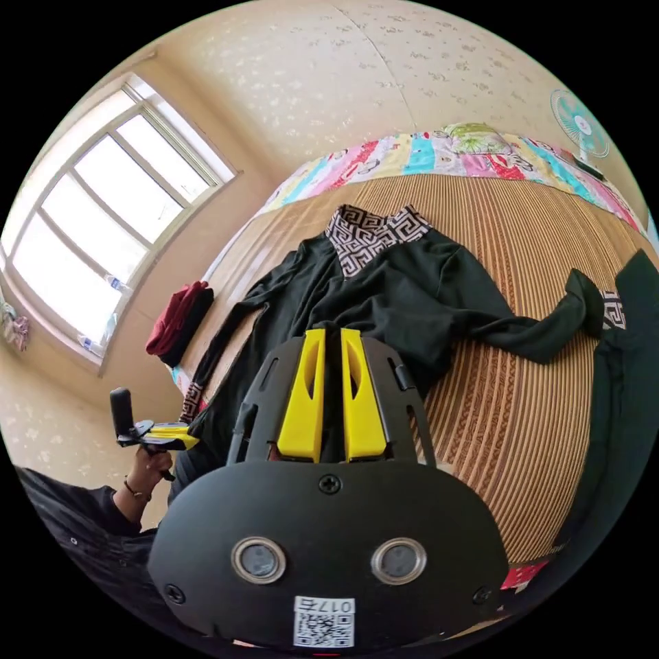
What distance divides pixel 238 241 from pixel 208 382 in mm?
779

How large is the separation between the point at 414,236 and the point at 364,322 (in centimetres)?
21.6

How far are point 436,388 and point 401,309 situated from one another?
0.395 feet

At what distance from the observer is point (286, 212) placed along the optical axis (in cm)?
74.8

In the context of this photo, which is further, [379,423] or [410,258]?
[410,258]

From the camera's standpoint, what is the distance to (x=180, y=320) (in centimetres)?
58.1

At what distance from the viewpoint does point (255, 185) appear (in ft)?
4.249

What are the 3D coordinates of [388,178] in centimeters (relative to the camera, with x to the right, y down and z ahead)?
(21.3, -55.8, 52.2)

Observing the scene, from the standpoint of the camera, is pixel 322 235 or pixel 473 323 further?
pixel 322 235

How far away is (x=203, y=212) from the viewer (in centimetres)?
110.0

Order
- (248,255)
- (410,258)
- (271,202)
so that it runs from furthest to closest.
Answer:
(271,202) → (248,255) → (410,258)

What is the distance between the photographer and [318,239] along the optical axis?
474mm

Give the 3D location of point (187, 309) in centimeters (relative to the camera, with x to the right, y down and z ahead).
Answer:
(-52.8, -10.1, 59.6)

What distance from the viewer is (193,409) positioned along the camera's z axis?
1.321ft

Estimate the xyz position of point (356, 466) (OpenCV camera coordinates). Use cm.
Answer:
(0.8, 3.8, 4.9)

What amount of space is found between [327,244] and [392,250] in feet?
0.614

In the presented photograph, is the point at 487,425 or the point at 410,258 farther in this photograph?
the point at 410,258

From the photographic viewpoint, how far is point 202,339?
578 mm

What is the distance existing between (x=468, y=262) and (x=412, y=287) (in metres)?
0.121

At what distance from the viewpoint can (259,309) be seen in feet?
1.511

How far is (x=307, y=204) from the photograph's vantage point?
68.6 cm

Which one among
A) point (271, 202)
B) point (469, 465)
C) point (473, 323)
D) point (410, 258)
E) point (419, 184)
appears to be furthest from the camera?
point (271, 202)

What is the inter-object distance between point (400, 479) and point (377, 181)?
2.597 feet
